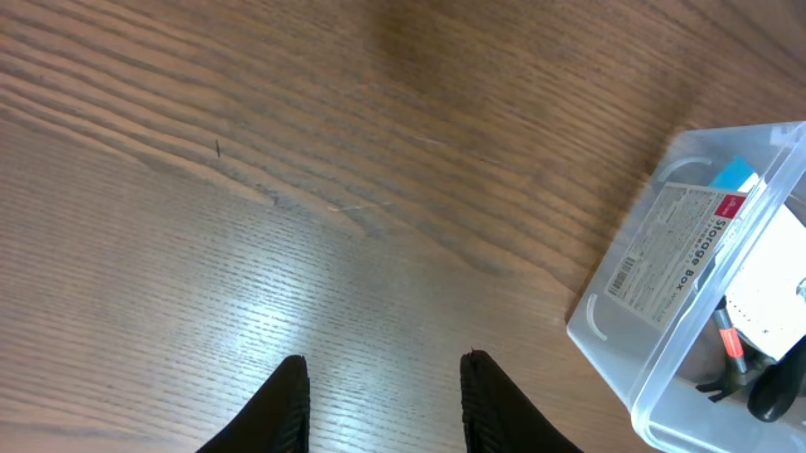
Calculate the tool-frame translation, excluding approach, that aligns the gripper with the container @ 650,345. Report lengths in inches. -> right by 5.1 in; down by 3.0 in
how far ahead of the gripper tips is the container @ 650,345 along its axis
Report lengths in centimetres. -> approximately 9.4 cm
